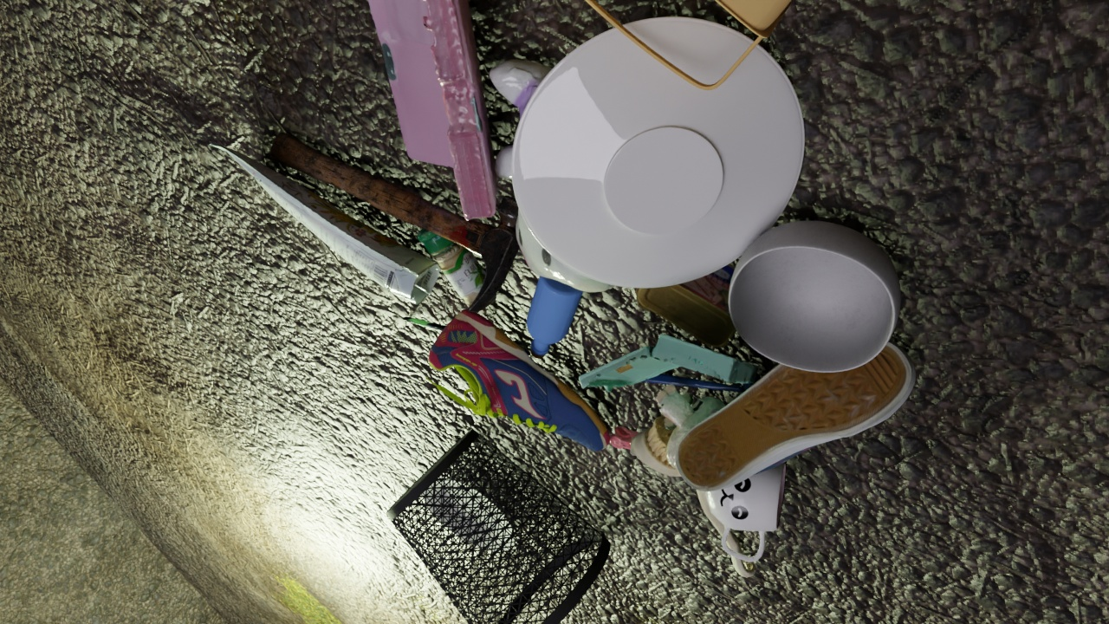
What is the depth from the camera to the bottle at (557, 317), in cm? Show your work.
Edge pixels: (562, 283), (535, 355)
True size across the view ≈ 8.3 cm
Size in the image = sqrt((562 - 535)^2 + (355 - 283)^2) = 77 px
Focal length ≈ 800 px
Depth = focal length * true size / size in the image = 800 * 8.3 / 77 = 86.2 cm
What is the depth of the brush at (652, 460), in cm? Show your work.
Edge pixels: (632, 438), (754, 574)
True size across the view ≈ 21.3 cm
Size in the image = sqrt((754 - 632)^2 + (574 - 438)^2) = 183 px
Depth = focal length * true size / size in the image = 800 * 21.3 / 183 = 93.1 cm
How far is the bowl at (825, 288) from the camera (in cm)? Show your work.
Edge pixels: (728, 297), (901, 297)
True size across the view ≈ 14.2 cm
Size in the image = 901 - 728 = 173 px
Depth = focal length * true size / size in the image = 800 * 14.2 / 173 = 65.7 cm
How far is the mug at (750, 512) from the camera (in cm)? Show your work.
Edge pixels: (756, 473), (756, 561)
True size across the view ≈ 9.4 cm
Size in the image = 561 - 473 = 88 px
Depth = focal length * true size / size in the image = 800 * 9.4 / 88 = 85.5 cm
